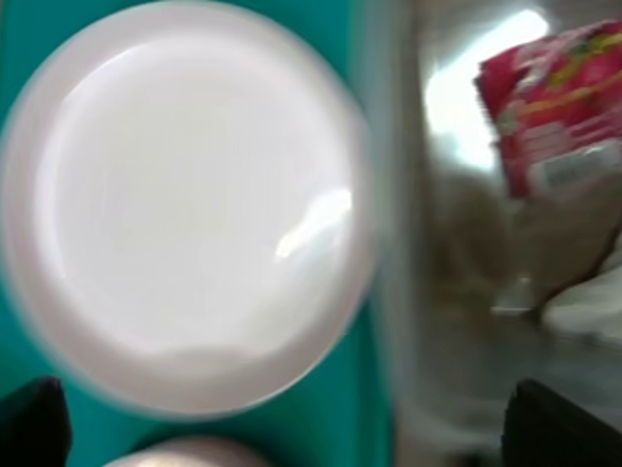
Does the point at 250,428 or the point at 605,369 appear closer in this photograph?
the point at 605,369

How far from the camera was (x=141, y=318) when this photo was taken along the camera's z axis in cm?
27.7

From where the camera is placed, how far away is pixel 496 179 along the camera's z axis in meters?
0.24

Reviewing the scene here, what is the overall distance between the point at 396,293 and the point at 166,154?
0.399 ft

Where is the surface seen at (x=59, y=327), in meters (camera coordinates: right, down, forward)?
(-0.123, 0.046, 0.280)

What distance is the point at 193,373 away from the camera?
0.884 ft

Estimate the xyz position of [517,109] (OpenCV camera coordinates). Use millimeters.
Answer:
(79, -48, 222)

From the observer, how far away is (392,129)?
0.24 m

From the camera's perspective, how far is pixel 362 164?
0.758 ft

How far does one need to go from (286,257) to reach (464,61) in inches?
4.41

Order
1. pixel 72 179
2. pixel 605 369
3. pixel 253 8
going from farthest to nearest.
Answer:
pixel 72 179 > pixel 253 8 > pixel 605 369

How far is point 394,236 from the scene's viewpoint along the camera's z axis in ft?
0.79

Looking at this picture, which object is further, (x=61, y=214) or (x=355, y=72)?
(x=61, y=214)

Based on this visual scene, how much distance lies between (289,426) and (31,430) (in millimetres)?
202

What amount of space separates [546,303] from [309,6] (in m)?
0.16

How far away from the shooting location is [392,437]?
25.5 centimetres

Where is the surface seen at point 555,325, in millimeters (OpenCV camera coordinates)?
(94, 35, 229)

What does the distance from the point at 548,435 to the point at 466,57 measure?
0.19m

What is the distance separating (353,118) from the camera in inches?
9.03

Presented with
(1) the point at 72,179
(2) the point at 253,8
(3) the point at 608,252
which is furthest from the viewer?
(1) the point at 72,179

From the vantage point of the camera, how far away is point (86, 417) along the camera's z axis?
0.30 m

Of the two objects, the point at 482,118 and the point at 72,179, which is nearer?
the point at 482,118

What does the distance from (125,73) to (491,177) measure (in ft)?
0.55
